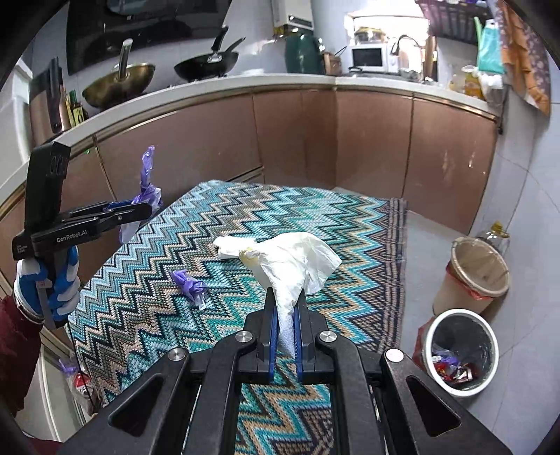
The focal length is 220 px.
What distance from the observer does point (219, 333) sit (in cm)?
25.6

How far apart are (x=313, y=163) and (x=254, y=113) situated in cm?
48.2

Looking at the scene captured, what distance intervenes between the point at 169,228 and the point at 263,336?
478mm

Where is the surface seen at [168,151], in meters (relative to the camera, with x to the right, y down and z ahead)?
(-0.353, -0.265, 0.549)

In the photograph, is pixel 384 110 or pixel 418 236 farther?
pixel 418 236

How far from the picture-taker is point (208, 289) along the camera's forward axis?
0.32 metres

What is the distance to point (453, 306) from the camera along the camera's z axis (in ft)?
1.83

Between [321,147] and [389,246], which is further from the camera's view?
[321,147]

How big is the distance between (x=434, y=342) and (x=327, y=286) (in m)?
0.49

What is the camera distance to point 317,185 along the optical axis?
1215mm

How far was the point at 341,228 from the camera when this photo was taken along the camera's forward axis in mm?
407

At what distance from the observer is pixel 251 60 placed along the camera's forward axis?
108.5 cm

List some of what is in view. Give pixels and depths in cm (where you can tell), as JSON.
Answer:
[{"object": "small purple wrapper", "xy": [190, 285], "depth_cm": 28.3}, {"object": "white paper scrap", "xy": [232, 247], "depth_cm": 36.3}, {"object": "crumpled white tissue", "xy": [297, 263]}, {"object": "purple bag", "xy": [147, 182], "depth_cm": 19.4}, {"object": "white bin", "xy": [461, 350]}, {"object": "lined beige bin", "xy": [475, 273]}]

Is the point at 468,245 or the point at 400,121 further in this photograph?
the point at 400,121

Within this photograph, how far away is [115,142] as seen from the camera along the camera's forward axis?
408 millimetres

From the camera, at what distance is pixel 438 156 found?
0.81 m

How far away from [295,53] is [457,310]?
149.9cm

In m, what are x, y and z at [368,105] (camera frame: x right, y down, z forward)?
(0.441, -0.704, 0.924)
